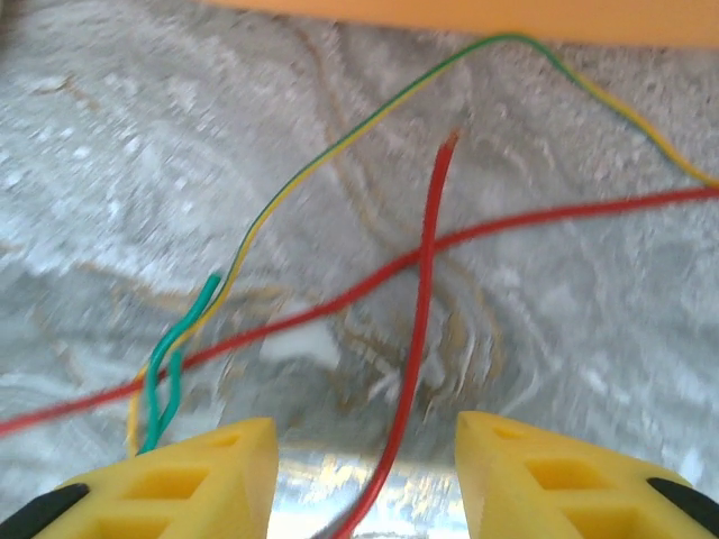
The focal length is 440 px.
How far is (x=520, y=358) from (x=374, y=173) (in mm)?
62

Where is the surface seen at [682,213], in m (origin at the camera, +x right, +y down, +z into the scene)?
(0.081, -0.014, 0.110)

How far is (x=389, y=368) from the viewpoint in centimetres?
11.6

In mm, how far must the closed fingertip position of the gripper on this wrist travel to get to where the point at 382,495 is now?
33

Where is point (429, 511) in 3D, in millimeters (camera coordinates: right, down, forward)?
(18, 63, 114)

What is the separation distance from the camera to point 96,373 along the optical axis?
124mm

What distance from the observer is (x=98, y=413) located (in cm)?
12.3

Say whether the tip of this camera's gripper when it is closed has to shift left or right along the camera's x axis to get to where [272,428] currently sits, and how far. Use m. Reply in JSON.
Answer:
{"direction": "left", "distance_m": 0.019}

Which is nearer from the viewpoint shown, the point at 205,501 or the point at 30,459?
the point at 205,501

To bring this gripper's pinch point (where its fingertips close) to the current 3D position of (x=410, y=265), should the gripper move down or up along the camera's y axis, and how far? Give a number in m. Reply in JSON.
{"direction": "up", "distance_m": 0.037}

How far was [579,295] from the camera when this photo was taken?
0.11 meters

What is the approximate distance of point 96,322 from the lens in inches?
4.88

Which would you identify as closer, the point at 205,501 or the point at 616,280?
the point at 205,501

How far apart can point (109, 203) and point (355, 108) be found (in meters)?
0.07

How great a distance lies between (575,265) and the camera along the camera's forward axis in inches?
4.41

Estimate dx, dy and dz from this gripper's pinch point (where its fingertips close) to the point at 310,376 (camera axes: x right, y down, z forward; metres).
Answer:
(-0.015, -0.007, 0.025)

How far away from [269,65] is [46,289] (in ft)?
0.30

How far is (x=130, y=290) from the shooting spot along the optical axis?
12.3 centimetres

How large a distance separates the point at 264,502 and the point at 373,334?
0.05 metres

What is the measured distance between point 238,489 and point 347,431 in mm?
51

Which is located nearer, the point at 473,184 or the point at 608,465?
the point at 608,465

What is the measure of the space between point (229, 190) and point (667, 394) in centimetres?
12.6

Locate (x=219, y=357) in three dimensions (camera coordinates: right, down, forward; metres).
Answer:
(-0.039, 0.024, 0.120)

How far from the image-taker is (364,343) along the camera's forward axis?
11.7cm

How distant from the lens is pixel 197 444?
3.07 inches
